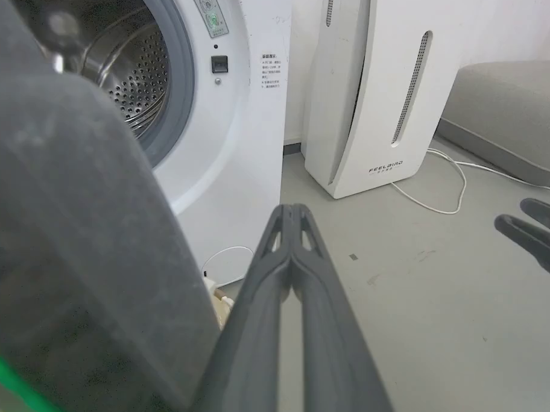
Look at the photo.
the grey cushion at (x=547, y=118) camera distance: 939 mm
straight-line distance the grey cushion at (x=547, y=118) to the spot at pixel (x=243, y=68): 1157 mm
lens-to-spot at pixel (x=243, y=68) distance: 401 mm
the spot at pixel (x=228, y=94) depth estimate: 419 mm
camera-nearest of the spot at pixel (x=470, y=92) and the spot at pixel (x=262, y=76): the spot at pixel (x=262, y=76)
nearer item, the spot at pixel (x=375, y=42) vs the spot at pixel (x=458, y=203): the spot at pixel (x=375, y=42)
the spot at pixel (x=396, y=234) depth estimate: 831 mm
